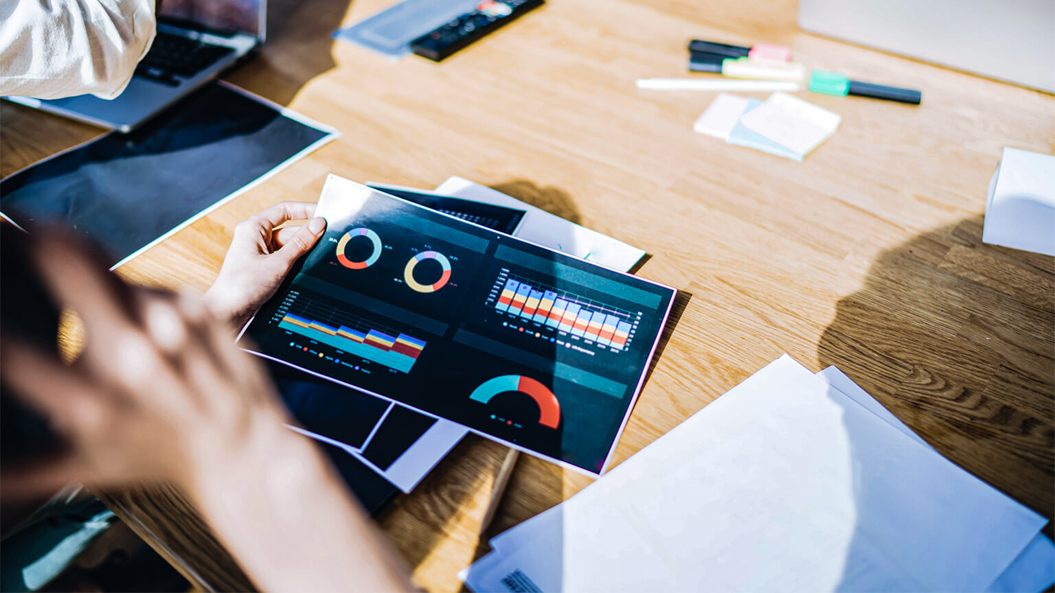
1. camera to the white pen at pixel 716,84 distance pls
75.5 centimeters
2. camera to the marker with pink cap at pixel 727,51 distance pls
78.4 centimeters
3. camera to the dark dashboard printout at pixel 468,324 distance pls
50.2 centimeters
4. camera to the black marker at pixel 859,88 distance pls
73.1 centimeters
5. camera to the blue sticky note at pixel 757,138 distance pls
68.4 centimeters
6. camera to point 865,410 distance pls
48.1 centimeters
